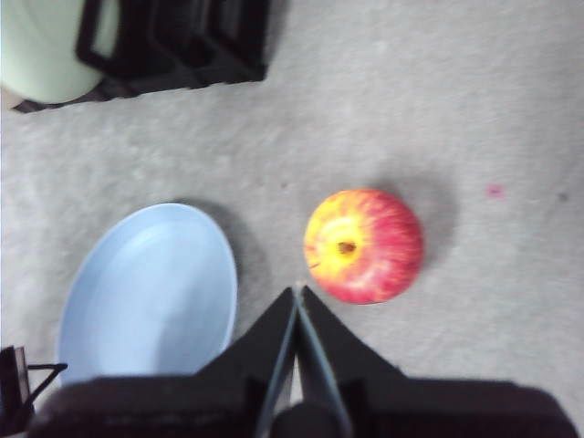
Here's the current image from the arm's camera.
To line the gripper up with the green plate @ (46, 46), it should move 22.1 cm to the left and 8.1 cm up.
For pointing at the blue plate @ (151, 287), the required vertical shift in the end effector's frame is down.
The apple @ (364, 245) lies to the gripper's right.
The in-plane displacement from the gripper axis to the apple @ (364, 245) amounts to 3.8 cm to the right and 2.8 cm down.
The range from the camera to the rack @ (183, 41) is 37.9 cm.
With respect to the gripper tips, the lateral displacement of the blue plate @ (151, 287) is 14.5 cm to the left.
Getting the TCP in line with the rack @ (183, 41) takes 10.5 cm to the left and 8.6 cm up.
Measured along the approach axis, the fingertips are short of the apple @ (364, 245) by 10.1 cm.
